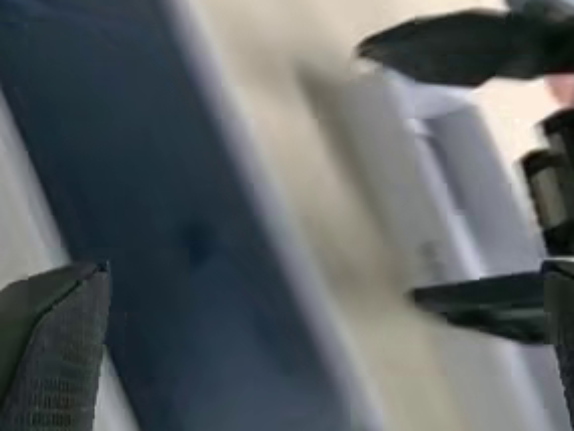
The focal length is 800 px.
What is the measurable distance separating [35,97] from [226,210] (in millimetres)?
62

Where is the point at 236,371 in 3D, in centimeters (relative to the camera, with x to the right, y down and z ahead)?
(-1.2, 3.7, 18.5)

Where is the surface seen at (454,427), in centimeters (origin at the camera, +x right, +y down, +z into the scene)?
(6.1, 7.8, 29.2)

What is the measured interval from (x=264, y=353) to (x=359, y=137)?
15.3 cm

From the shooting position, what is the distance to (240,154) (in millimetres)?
235

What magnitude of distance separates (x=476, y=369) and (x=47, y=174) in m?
0.198

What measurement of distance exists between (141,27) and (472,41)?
9.9 cm

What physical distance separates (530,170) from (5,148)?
176 mm

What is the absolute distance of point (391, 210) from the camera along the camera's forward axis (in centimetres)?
32.3

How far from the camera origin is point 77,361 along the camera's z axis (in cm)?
9.0

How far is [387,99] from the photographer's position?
1.060ft

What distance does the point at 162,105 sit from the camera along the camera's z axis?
21.3 cm

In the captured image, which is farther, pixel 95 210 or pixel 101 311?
pixel 95 210

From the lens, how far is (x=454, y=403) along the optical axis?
30.0 cm

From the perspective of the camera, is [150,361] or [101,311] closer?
[101,311]

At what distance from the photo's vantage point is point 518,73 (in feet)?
0.851

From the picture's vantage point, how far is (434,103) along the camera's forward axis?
0.380 metres

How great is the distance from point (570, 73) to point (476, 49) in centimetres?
3.5

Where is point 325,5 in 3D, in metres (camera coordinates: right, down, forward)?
(0.018, -0.099, 0.375)

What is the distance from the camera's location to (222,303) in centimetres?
19.3
